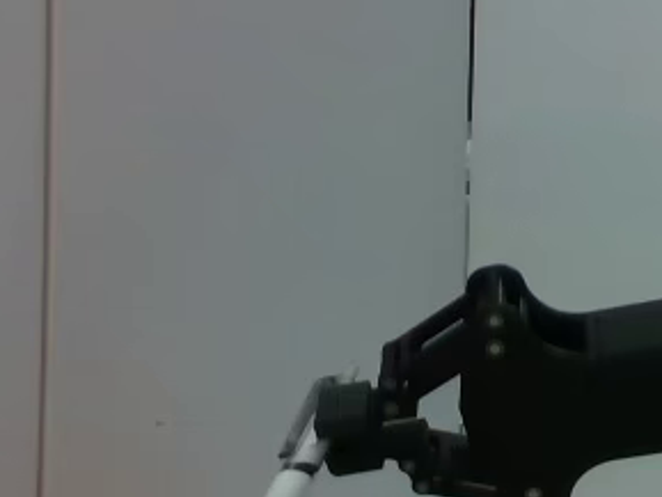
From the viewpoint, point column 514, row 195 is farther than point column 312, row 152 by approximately 0.15 metres.
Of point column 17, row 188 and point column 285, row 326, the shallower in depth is point column 17, row 188.
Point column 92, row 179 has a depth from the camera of 0.62 metres.
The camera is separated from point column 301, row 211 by 0.76 metres.
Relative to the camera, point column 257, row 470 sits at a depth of 0.72 metres.
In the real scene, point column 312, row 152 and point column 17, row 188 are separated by 0.23 metres, point to point.
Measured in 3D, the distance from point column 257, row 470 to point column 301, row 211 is 0.14 metres.
